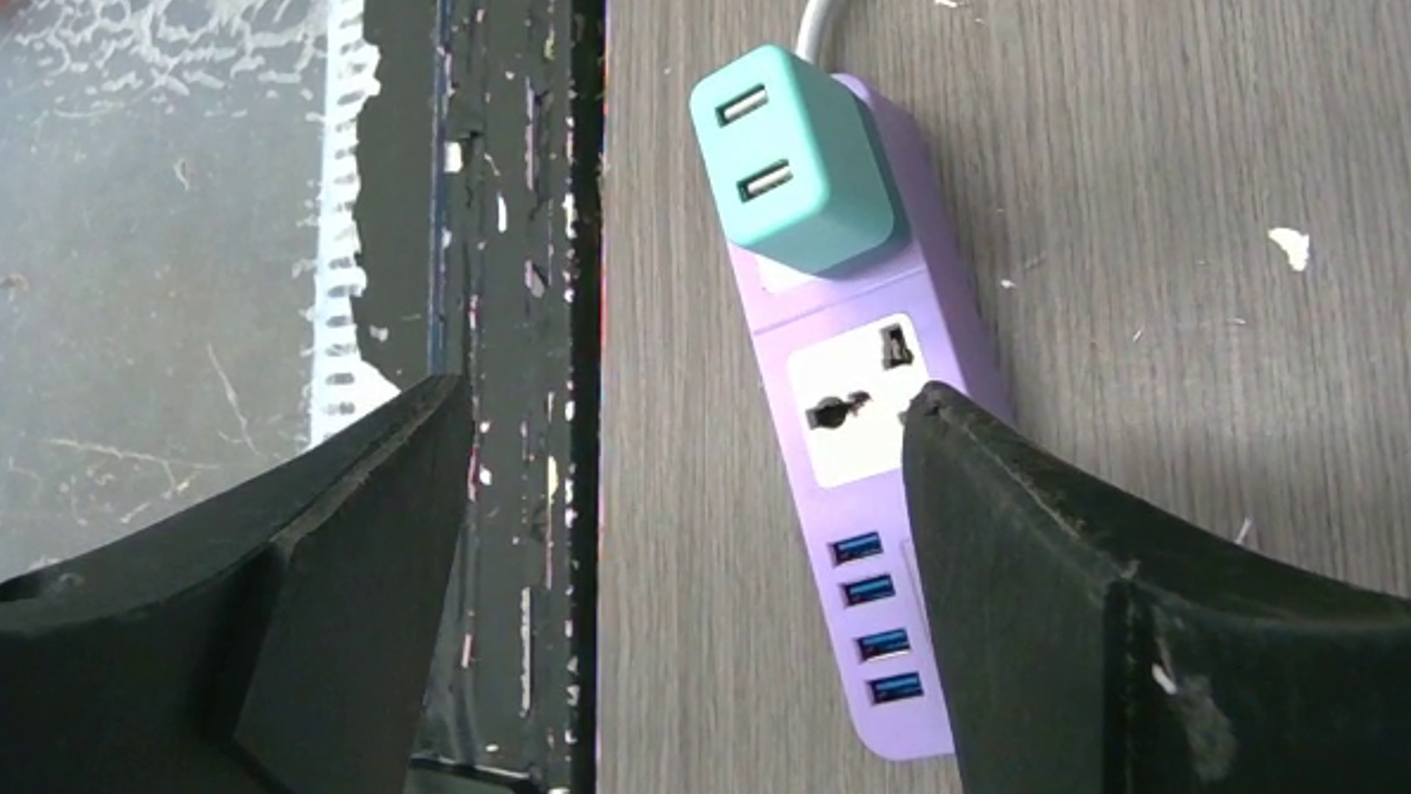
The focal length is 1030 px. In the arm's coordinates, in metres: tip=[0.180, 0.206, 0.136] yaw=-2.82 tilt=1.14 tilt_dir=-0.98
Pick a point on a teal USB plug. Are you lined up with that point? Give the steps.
Teal USB plug: at (777, 122)
Going straight down, the gripper lands at: (944, 432)
Offset right in the picture ≈ -0.008 m
Offset up in the picture ≈ 0.059 m
Picture right, in the arm's axes = (cos(yaw), sin(yaw)) = (cos(-2.82), sin(-2.82)) = (-0.949, -0.316)
Picture up, in the arm's axes = (-sin(yaw), cos(yaw)) = (0.316, -0.949)
Move = offset right * picture right + offset up * picture up = -0.008 * (-0.949, -0.316) + 0.059 * (0.316, -0.949) = (0.026, -0.053) m
Target = tip + move = (0.180, 0.206) + (0.026, -0.053) = (0.206, 0.153) m
Length of the move = sqrt(0.026^2 + (-0.053)^2) = 0.059 m
Lined up (within 0.02 m)? 0.059 >= 0.02, so no
